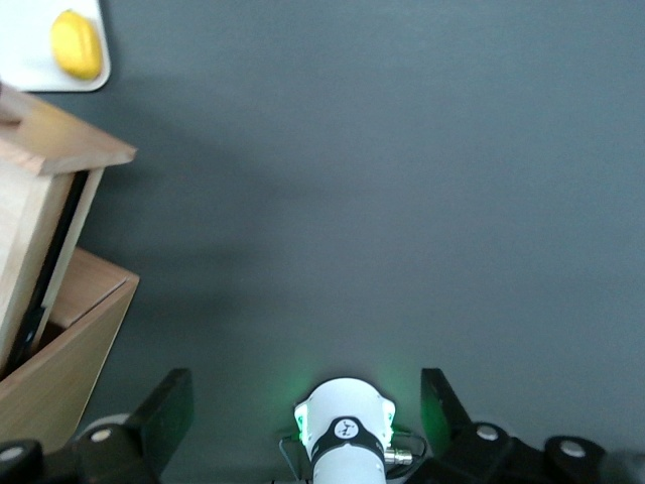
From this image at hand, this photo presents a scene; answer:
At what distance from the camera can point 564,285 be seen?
0.703 meters

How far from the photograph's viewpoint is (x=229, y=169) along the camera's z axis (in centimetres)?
61.1

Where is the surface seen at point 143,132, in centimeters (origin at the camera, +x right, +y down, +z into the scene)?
(-27.9, -16.7, 58.8)

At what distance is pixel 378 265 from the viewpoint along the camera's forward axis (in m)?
0.676

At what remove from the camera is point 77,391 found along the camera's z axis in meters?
0.621

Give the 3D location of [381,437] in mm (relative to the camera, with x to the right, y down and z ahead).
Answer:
(91, 325, 645)

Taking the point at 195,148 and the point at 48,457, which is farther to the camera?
the point at 195,148

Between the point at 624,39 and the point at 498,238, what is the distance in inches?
13.37

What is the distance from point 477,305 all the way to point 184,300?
52.7 cm

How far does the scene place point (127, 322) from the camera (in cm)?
69.6

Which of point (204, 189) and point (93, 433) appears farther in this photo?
point (204, 189)

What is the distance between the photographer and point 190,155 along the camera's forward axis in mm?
602

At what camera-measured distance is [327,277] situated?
680 millimetres

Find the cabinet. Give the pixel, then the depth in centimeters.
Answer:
(60,373), 49.9 centimeters

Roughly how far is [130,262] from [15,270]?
314 millimetres

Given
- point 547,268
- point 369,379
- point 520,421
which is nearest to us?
point 547,268

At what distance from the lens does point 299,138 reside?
59.9 centimetres

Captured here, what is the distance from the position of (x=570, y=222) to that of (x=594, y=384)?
0.368m
